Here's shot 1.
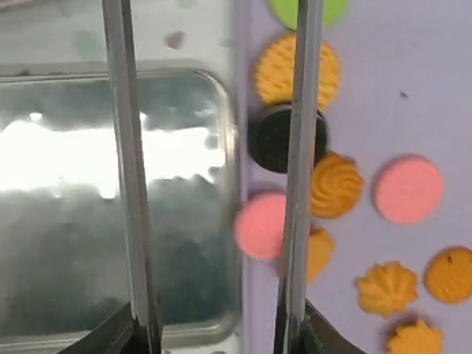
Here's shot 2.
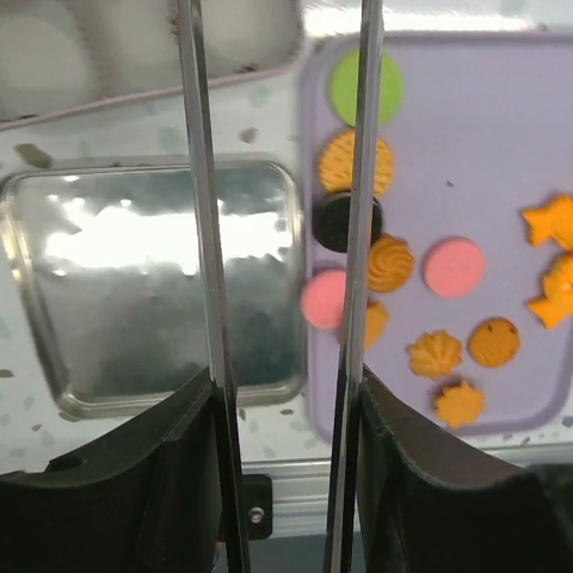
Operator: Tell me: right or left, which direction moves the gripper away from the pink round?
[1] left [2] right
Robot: [1]
